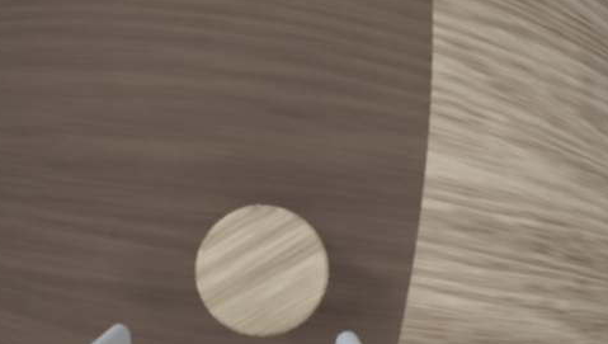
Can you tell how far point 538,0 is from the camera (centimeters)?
20.7 centimeters
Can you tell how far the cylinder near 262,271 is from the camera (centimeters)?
13.2 centimeters
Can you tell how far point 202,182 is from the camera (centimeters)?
17.0 centimeters
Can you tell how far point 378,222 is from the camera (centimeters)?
18.0 centimeters
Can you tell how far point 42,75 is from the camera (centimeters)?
16.3 centimeters
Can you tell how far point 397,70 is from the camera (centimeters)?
18.7 centimeters
